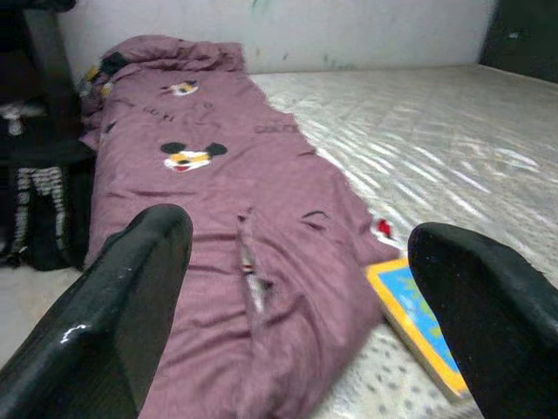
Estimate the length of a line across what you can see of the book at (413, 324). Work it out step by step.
Real span ≈ 16.7 cm
Opposite edges: (384, 263), (451, 401)
Apparent span = √((451 − 384)² + (401 − 263)²) = 153 px
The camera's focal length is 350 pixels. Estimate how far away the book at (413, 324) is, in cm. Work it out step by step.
Distance from the camera = focal length × real span ÷ apparent span = 350 × 16.7 ÷ 153 = 38.2 cm
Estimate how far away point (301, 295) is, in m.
0.321
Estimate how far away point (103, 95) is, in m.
1.154
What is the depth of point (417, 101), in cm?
116.6
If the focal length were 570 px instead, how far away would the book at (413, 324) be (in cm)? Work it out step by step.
Distance from the camera = focal length × real span ÷ apparent span = 570 × 16.7 ÷ 153 = 62.2 cm
